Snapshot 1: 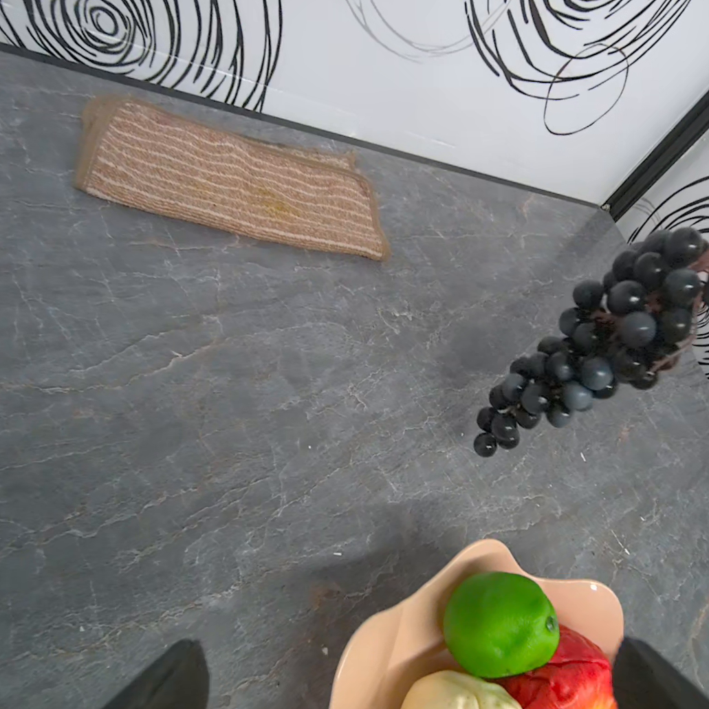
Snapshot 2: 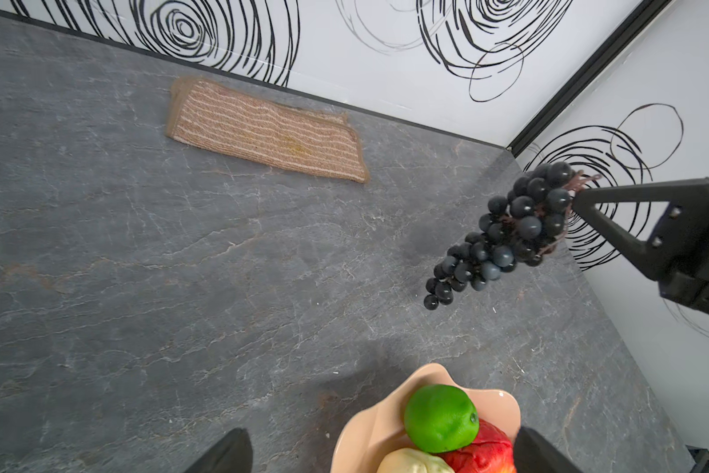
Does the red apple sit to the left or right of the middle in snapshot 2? right
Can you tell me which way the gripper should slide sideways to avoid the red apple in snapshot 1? left
